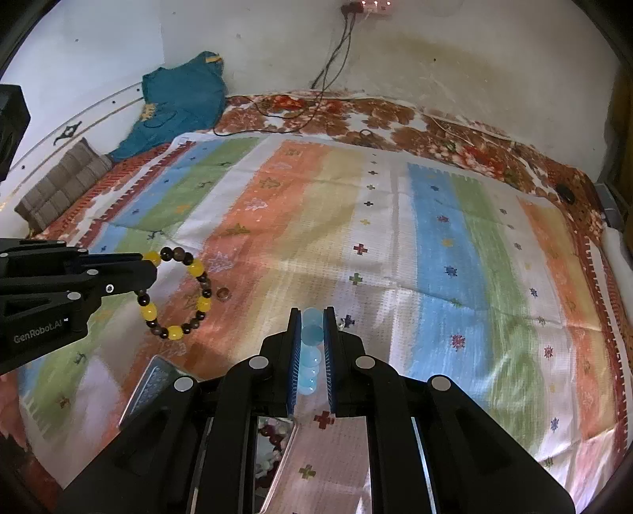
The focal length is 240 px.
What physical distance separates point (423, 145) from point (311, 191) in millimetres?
418

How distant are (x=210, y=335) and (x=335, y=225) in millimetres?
238

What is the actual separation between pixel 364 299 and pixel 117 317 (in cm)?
33.9

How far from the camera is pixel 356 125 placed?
2.144ft

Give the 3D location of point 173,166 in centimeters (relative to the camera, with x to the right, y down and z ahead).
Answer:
(-37.4, -24.2, 53.0)

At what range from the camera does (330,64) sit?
67.6 centimetres

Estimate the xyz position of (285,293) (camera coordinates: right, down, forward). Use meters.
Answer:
(-0.038, 0.043, 0.296)

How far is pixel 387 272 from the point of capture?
1.031 ft

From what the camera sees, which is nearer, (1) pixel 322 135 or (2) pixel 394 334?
(2) pixel 394 334

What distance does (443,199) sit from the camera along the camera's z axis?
1.451ft

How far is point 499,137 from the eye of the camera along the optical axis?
0.610 metres

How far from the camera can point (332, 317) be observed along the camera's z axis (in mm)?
111

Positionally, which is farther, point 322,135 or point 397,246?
point 322,135

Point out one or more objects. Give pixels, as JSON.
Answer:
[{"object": "light blue bead bracelet", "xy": [311, 348]}]

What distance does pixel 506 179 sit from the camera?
0.532 metres

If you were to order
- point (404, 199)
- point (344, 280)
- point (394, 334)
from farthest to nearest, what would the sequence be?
point (404, 199)
point (344, 280)
point (394, 334)

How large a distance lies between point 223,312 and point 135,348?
131 mm

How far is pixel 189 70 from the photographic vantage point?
707mm
